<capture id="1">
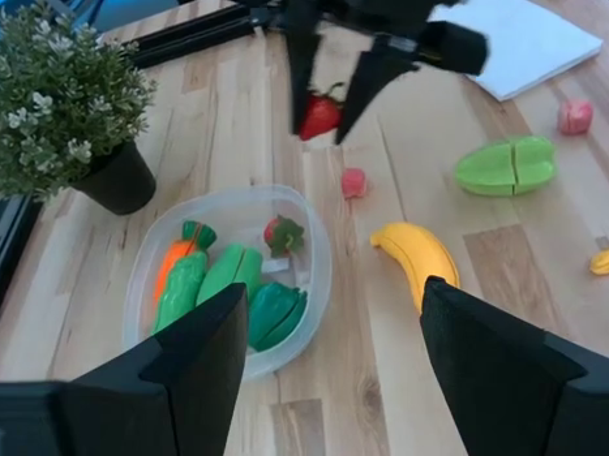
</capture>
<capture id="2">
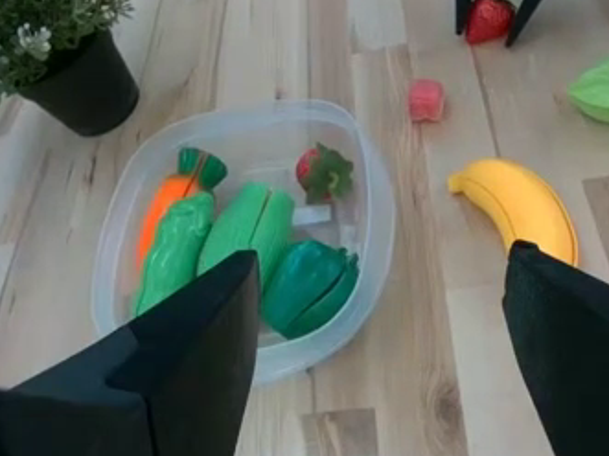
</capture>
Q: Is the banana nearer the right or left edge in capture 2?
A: Right
